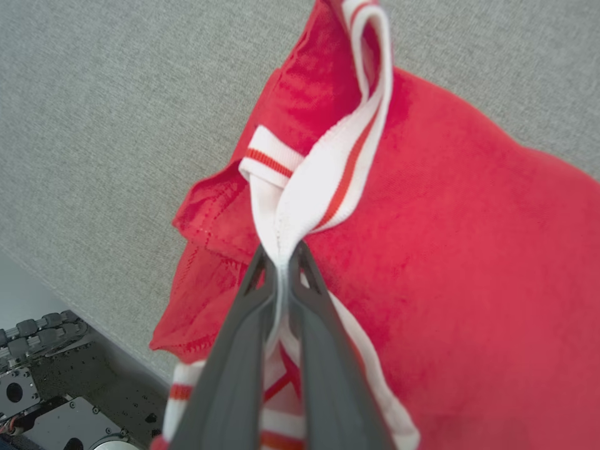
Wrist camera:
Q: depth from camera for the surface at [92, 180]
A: 0.164 m.
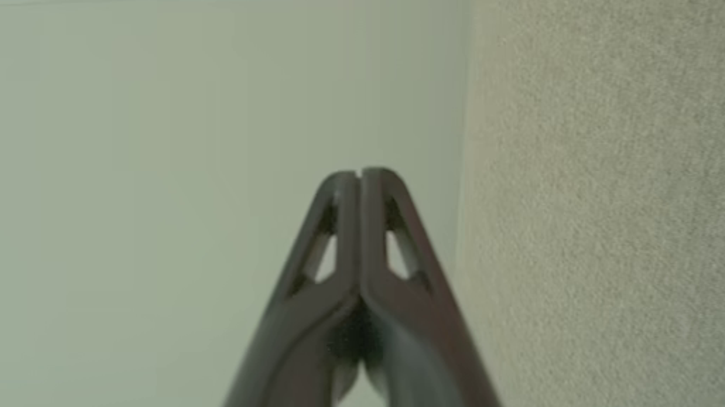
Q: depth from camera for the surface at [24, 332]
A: 1.042 m.
